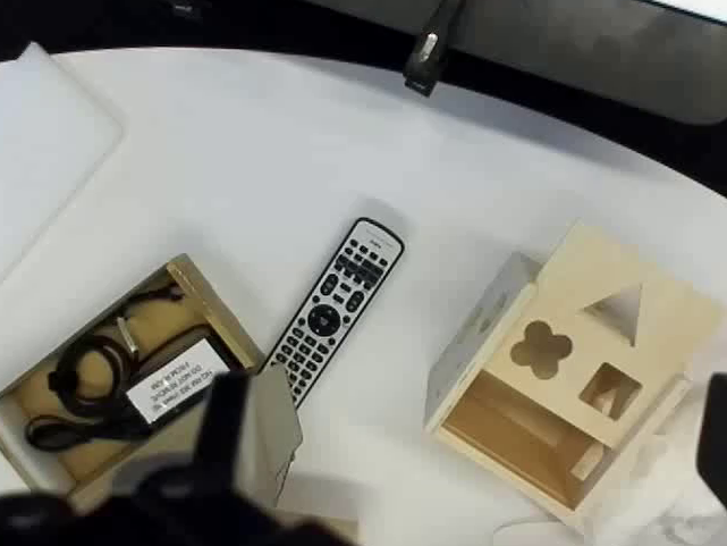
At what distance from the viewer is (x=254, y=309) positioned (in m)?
0.781

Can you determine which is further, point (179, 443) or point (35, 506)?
point (179, 443)

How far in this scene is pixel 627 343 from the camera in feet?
2.049

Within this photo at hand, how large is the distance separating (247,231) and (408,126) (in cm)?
17.4

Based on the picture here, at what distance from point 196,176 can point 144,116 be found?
0.072 m

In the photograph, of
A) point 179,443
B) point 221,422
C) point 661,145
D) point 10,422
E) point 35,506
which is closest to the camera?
point 35,506

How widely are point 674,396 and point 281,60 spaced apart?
426mm

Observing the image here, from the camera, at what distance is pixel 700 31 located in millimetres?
569

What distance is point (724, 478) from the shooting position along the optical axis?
0.504 ft

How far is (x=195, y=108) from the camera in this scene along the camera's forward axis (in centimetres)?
75.3

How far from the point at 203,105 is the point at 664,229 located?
420 mm

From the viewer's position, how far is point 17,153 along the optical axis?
77.3 cm

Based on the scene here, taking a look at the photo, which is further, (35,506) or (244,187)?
(244,187)

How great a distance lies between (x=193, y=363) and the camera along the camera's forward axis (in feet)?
2.485

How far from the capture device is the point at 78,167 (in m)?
0.770

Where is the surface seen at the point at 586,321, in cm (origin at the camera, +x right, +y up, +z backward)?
(16.5, -3.7, -62.5)

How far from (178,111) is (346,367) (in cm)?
28.2

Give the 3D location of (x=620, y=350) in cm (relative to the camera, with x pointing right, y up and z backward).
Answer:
(19.0, -5.8, -62.6)

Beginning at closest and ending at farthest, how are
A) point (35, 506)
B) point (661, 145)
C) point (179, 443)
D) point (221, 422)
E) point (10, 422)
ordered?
point (35, 506)
point (221, 422)
point (179, 443)
point (10, 422)
point (661, 145)

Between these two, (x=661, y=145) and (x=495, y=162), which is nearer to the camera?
(x=495, y=162)

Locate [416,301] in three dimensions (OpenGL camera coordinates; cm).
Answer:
(4.8, -2.6, -76.6)

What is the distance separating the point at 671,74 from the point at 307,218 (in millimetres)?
328

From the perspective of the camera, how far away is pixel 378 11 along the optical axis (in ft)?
1.934
